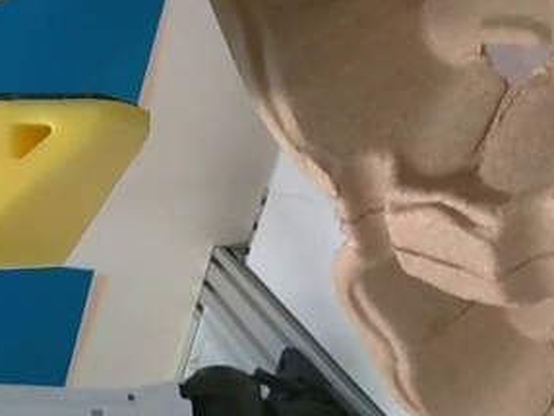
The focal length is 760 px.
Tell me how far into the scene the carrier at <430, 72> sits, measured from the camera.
It's roughly 19.2 centimetres from the lens.

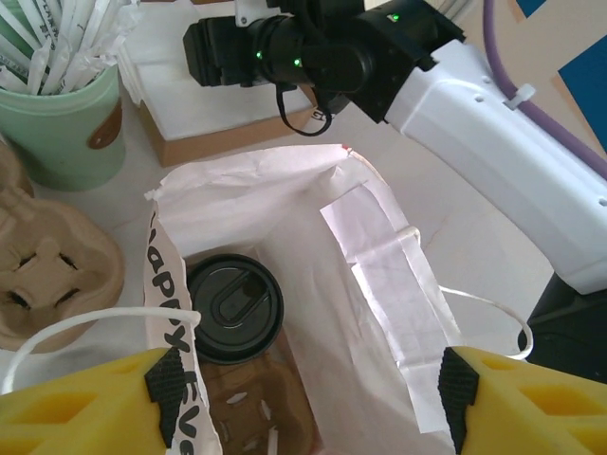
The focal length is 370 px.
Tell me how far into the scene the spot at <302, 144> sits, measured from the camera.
It's roughly 52.8 centimetres from the lens.

